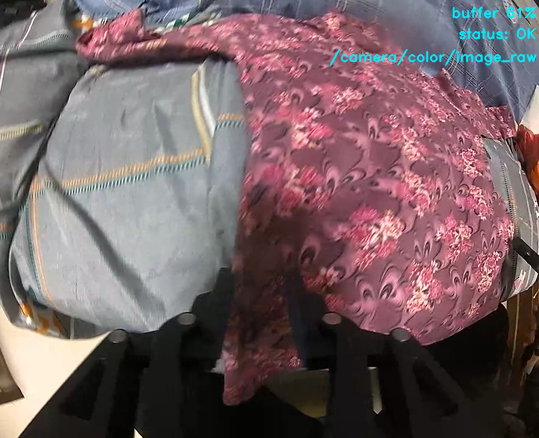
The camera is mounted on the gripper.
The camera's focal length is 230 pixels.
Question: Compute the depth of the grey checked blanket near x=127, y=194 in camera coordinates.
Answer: 6.7 inches

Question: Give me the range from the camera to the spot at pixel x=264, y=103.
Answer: 8.0 inches

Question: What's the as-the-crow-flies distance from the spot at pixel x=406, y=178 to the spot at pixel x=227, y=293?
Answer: 8.0 inches

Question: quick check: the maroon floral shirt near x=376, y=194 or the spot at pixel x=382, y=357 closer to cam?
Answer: the spot at pixel x=382, y=357

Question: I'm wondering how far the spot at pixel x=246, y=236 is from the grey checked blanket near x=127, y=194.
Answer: 4.3 inches

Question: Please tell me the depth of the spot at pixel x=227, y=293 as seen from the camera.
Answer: 3.7 inches

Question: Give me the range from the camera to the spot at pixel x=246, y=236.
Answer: 6.4 inches

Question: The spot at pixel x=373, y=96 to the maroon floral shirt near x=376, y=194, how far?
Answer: 5.4 inches

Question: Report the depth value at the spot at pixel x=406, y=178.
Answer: 8.0 inches

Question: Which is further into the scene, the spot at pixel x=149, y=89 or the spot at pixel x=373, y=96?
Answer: the spot at pixel x=373, y=96

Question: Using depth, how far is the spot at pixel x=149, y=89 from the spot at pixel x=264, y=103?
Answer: 5.3 inches

